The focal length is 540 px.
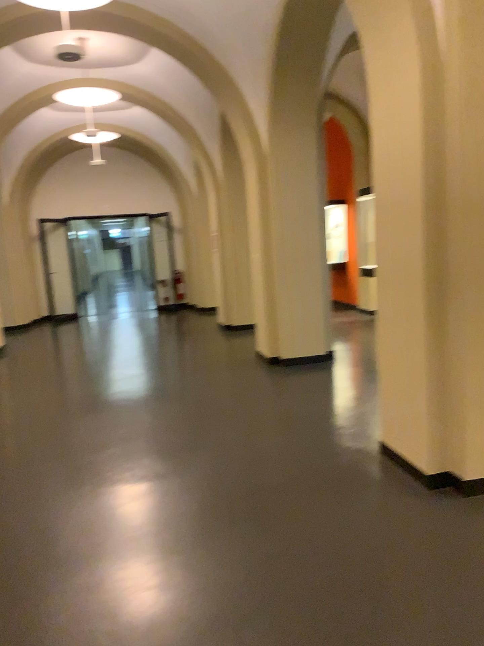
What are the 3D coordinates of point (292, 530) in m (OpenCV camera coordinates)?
(0.25, 1.06, 2.65)

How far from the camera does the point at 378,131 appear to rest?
3170 mm

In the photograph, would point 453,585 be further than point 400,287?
No

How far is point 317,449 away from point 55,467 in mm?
1768

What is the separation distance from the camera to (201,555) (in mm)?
2496

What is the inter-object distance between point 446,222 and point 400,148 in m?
0.58

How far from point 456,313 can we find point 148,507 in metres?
1.93

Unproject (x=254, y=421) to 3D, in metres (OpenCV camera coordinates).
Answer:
(0.11, 0.84, 4.26)

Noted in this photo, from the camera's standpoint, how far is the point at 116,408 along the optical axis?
4.79 metres

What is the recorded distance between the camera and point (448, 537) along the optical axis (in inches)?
97.6

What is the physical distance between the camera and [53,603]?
7.31 feet

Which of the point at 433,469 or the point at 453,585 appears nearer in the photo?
the point at 453,585

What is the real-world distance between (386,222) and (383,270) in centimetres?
30

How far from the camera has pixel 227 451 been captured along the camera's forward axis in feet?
12.1

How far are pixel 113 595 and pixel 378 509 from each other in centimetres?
136

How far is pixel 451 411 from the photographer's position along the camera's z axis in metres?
2.76

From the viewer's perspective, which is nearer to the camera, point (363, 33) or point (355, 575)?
point (355, 575)

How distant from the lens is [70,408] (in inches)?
191

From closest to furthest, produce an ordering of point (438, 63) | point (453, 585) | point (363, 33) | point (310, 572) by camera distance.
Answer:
point (453, 585) < point (310, 572) < point (438, 63) < point (363, 33)

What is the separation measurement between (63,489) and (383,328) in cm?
223

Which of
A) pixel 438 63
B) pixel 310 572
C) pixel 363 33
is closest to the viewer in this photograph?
pixel 310 572

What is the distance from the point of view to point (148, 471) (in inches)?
135

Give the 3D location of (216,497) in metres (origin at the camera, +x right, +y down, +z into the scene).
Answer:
(-0.14, 1.02, 3.04)
